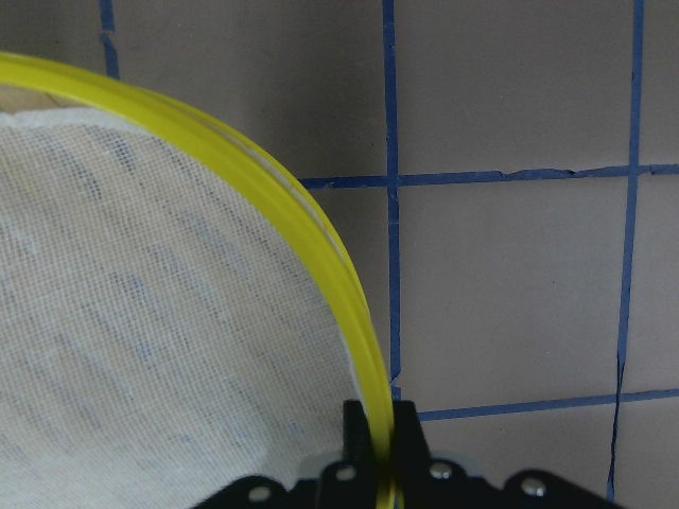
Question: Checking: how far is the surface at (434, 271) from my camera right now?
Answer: 47.4 cm

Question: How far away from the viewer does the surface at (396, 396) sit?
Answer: 49.3 cm

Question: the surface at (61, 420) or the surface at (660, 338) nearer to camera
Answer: the surface at (61, 420)

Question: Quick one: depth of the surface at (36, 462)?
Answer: 16.9 cm

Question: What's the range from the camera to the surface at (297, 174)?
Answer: 44.5 cm

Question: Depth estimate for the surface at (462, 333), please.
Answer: 48.9 cm

